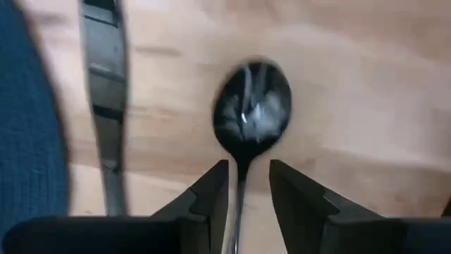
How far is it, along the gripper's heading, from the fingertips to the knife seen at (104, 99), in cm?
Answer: Around 2.3cm forward.
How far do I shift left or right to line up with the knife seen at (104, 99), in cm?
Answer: That's 7.5cm left.
